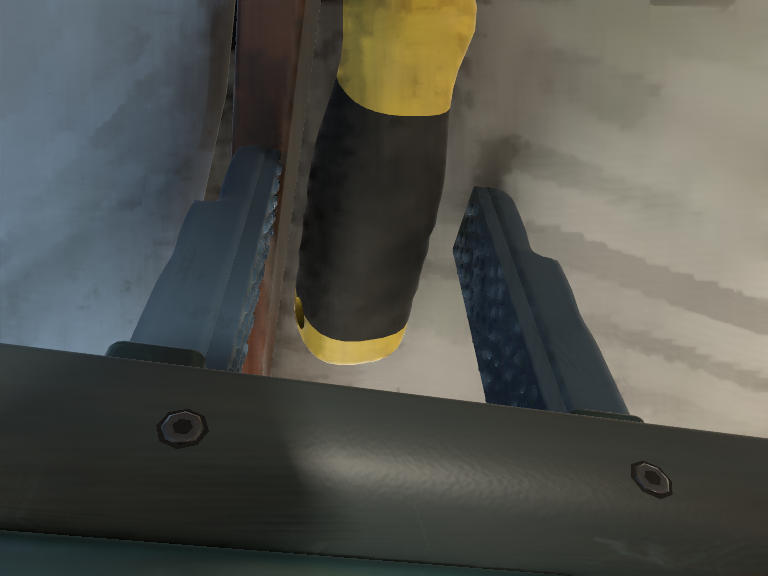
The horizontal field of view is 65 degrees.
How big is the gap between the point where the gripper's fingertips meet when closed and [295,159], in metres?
0.026

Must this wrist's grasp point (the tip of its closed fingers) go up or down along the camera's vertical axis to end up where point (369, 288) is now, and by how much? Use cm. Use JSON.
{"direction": "down", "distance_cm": 2.2}

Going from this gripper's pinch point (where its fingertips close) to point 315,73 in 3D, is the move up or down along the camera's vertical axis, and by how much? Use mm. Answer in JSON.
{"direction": "up", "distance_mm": 31}

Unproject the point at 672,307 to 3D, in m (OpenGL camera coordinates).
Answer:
(0.079, -0.005, -0.164)

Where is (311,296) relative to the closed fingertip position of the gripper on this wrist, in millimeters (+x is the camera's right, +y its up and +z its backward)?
(-16, -24, -3)

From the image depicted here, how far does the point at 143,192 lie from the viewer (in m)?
0.127

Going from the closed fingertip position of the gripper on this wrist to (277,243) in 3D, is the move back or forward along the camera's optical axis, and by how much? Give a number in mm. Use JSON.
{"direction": "forward", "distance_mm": 21}

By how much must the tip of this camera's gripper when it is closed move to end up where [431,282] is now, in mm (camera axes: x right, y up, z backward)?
(17, -20, -31)

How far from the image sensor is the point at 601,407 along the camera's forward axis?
0.092 meters

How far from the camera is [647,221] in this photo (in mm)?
149

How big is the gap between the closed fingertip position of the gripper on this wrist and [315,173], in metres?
0.019

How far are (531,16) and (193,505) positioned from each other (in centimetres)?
11.6

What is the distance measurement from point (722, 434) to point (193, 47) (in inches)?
4.54

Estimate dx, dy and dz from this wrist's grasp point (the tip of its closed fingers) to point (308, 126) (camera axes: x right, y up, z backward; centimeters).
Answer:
(-1.7, 2.1, -0.7)

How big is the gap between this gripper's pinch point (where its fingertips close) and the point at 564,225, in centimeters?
5.1

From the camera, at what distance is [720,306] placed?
160 millimetres

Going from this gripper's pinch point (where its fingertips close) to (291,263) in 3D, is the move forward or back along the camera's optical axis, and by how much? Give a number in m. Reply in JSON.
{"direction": "forward", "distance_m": 0.041}

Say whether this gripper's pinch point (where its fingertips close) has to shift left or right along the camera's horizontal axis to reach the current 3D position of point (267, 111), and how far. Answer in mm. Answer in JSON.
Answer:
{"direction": "left", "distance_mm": 25}

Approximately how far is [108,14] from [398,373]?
147 mm

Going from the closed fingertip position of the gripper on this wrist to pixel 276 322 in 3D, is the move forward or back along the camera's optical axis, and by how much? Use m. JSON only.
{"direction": "forward", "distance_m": 0.058}
